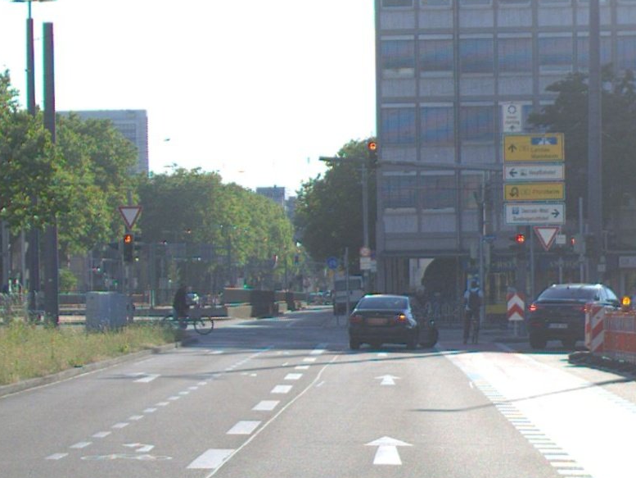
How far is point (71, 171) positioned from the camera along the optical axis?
214ft

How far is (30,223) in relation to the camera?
6509 centimetres

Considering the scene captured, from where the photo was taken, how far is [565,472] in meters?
24.2

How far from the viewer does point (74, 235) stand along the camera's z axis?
2896 inches

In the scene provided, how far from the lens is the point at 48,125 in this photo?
65277 millimetres

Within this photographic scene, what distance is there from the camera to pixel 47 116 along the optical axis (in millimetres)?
65244
